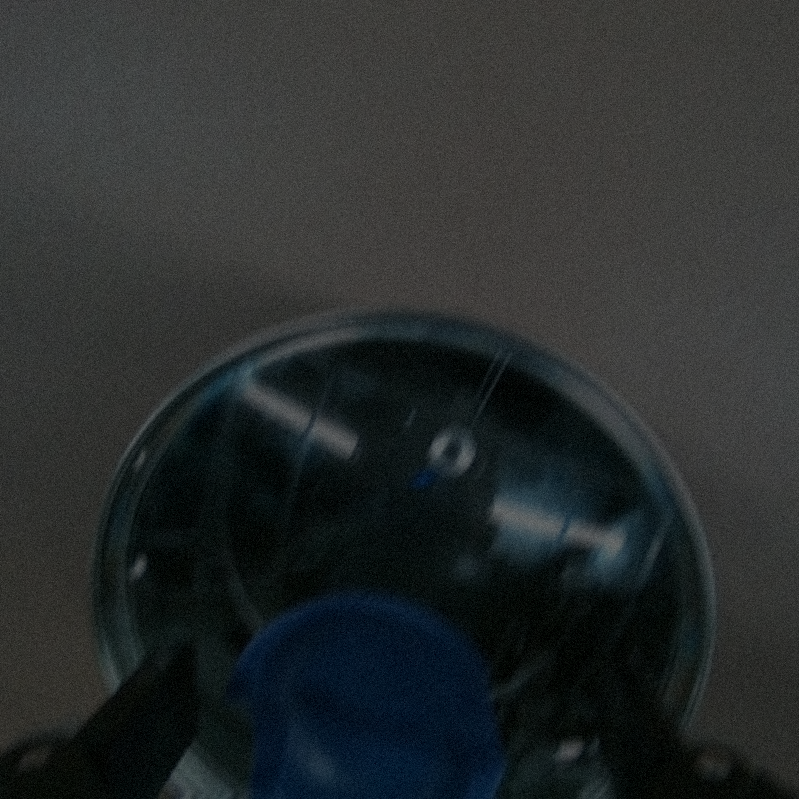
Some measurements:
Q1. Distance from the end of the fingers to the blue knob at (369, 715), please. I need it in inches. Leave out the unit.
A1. 0.8

